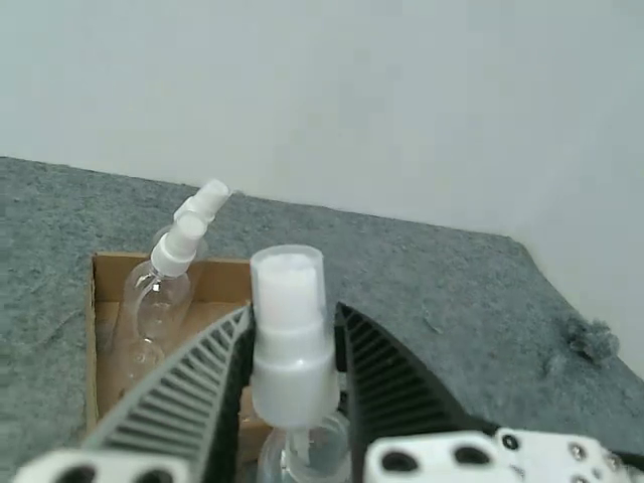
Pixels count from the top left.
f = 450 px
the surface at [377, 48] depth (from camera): 56.8 cm
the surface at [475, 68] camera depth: 61.5 cm
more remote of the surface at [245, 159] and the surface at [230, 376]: the surface at [245, 159]
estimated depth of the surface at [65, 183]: 53.1 cm
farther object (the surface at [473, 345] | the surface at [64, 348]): the surface at [473, 345]
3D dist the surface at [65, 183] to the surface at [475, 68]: 53.9 cm
